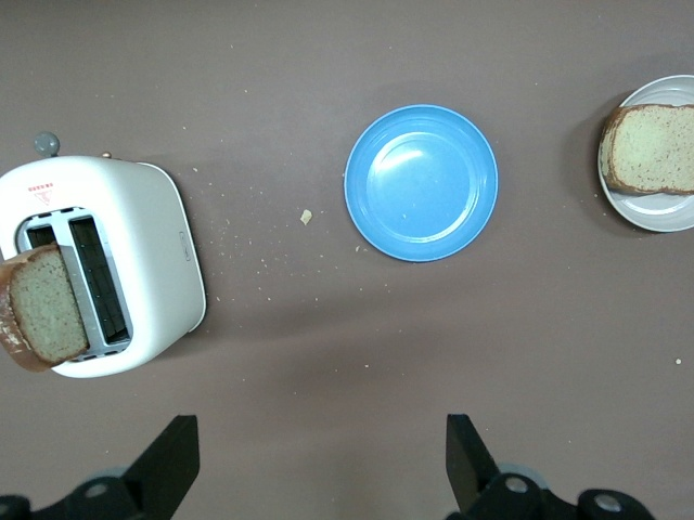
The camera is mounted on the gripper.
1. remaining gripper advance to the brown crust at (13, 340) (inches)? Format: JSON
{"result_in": 7}
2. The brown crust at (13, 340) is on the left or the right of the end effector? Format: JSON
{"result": "left"}
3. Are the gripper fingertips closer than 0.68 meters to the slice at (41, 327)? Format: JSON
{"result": true}
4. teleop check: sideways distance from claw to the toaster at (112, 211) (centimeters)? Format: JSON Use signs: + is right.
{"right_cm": -22}
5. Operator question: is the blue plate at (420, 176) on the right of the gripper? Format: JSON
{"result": true}
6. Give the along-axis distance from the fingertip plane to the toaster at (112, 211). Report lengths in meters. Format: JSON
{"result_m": 0.25}
